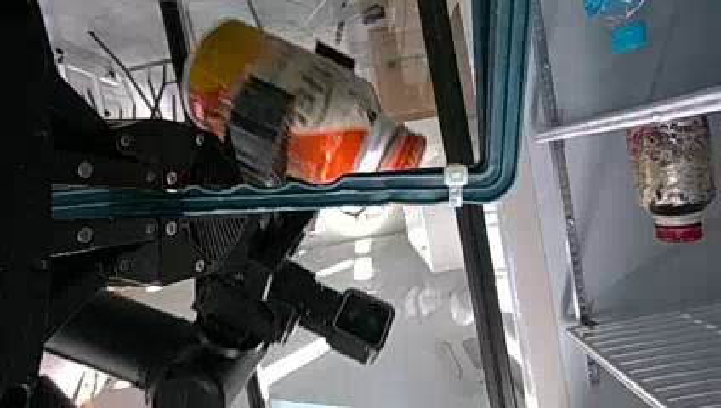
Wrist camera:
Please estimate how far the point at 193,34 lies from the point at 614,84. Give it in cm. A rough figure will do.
80 centimetres

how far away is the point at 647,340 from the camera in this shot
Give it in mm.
489 millimetres

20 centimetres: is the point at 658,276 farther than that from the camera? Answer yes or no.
Yes

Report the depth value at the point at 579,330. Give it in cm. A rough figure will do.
54 centimetres

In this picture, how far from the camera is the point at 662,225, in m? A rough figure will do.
0.39 metres

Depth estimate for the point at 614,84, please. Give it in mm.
524 millimetres

